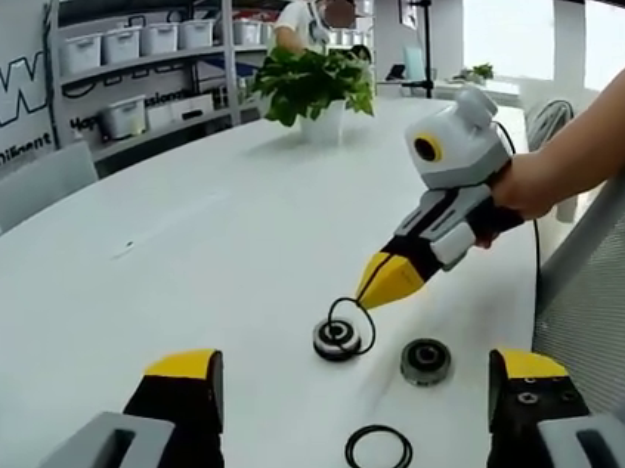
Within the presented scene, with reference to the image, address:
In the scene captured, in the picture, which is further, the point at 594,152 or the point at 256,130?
the point at 256,130

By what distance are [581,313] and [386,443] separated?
0.23m

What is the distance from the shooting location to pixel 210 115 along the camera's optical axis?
2.30 m

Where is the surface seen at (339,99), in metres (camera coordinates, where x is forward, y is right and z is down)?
(0.850, 0.068, -0.389)

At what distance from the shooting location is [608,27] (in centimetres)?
241.9

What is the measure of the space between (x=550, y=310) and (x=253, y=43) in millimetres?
2923

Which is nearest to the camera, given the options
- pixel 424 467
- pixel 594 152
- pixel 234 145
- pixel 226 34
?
pixel 424 467

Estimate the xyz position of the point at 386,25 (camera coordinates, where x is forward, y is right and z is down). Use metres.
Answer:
(4.672, 1.202, -3.790)

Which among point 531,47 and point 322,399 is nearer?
point 322,399

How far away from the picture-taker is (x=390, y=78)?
6.316ft

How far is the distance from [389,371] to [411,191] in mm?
383

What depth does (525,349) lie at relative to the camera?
22.9cm

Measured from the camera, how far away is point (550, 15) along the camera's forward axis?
3028mm

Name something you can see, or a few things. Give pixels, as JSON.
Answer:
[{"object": "loose ring", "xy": [378, 451]}]

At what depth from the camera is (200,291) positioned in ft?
1.21

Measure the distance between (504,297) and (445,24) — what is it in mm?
5821

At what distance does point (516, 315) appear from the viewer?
0.27m

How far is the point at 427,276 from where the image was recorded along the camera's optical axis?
0.22 m
